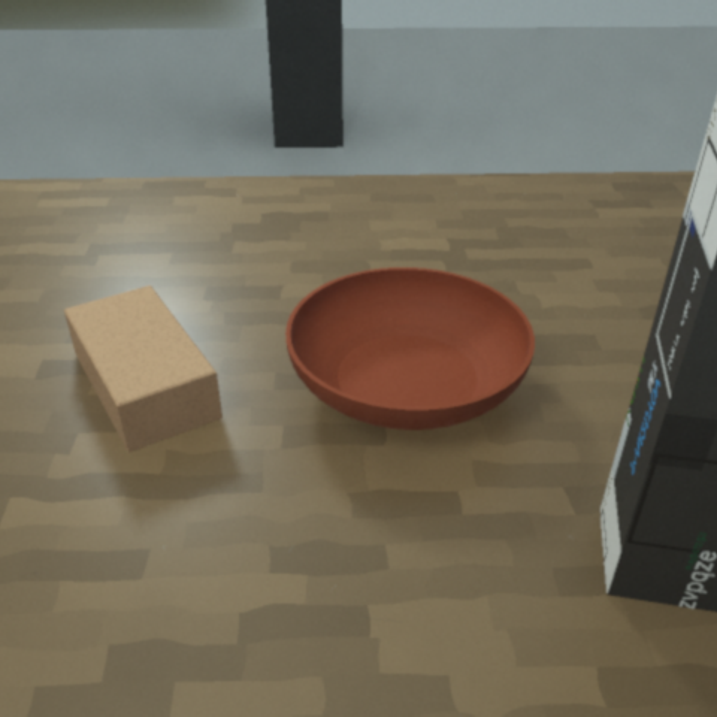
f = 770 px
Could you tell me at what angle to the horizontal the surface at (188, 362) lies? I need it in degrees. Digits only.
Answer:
0
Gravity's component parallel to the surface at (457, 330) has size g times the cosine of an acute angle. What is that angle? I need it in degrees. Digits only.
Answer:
56
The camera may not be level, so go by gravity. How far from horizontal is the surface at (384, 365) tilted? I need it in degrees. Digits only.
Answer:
0
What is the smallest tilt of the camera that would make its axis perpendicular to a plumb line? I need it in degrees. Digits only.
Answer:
37
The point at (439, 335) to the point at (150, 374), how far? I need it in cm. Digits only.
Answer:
15
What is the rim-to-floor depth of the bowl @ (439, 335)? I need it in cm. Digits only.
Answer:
3
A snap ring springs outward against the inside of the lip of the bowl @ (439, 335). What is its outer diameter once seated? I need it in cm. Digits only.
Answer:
11
